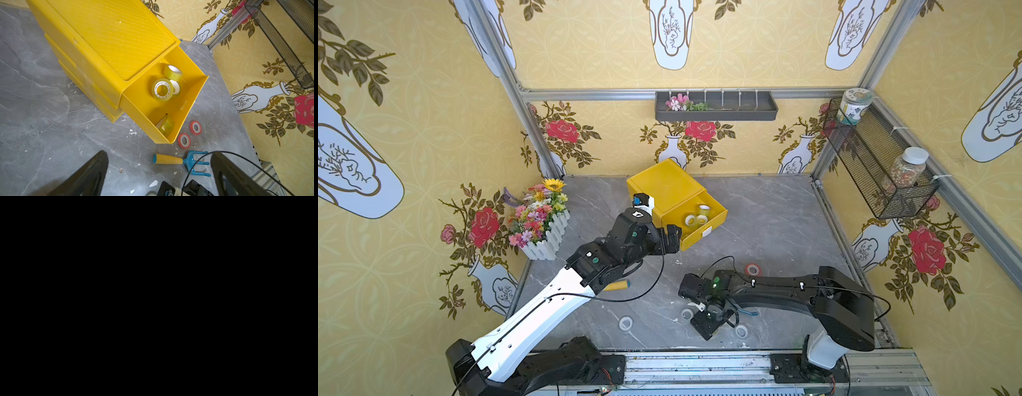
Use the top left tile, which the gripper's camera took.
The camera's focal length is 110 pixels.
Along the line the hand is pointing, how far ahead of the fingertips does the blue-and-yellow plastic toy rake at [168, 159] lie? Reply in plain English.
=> Only counting the approach direction, the blue-and-yellow plastic toy rake at [168, 159] is forward of the fingertip plane by 0.16 metres.
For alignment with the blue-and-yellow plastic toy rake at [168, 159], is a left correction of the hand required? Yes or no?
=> no
